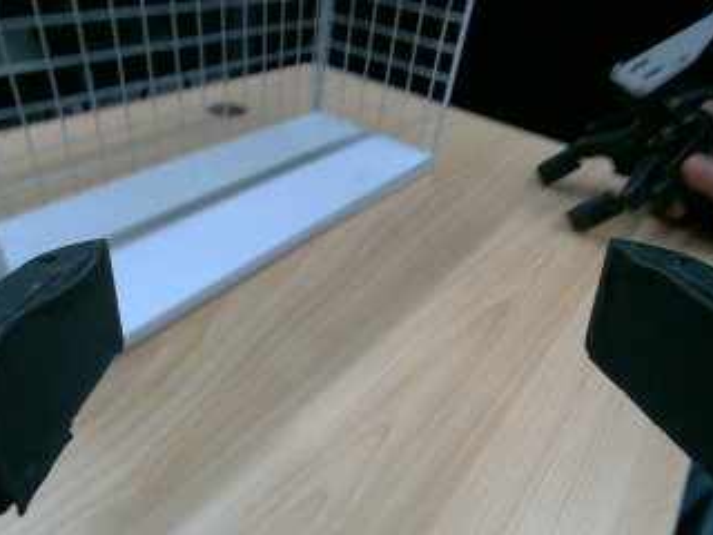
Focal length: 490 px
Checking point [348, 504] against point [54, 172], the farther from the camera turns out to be point [54, 172].
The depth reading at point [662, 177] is 404 mm.
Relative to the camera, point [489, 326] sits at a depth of 322 mm.
